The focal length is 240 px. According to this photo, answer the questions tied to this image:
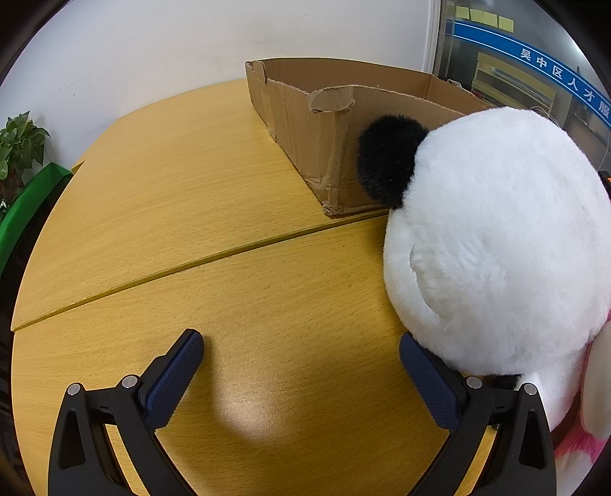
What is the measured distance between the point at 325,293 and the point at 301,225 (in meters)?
0.052

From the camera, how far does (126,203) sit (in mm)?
175

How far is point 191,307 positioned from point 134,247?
77 millimetres

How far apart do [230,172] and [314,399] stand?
18.9 cm

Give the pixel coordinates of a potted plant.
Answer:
[19, 149]

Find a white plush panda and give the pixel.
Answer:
[497, 240]

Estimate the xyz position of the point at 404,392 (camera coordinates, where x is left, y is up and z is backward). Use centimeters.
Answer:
(-4.9, -6.4, -9.3)

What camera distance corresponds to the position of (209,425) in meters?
0.083

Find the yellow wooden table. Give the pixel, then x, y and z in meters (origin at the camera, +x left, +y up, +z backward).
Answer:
(191,191), at (0.096, 0.060, -0.179)

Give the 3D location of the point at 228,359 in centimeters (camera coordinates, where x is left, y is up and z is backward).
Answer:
(3.6, -4.8, -10.1)

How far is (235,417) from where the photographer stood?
3.38 inches

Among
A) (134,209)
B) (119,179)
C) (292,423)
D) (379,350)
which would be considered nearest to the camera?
(292,423)

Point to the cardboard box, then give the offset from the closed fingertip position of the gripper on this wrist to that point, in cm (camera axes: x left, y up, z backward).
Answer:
[306,118], offset (-0.2, 12.8, -0.3)

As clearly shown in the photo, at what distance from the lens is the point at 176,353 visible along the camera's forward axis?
81mm

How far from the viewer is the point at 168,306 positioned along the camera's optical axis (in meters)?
0.116

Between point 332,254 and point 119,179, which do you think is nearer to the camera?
point 332,254

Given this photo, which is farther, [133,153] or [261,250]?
[133,153]

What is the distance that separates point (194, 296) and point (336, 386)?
89 mm

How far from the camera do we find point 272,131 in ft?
0.763

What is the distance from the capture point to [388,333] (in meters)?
0.112

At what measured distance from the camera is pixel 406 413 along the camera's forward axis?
0.284 ft
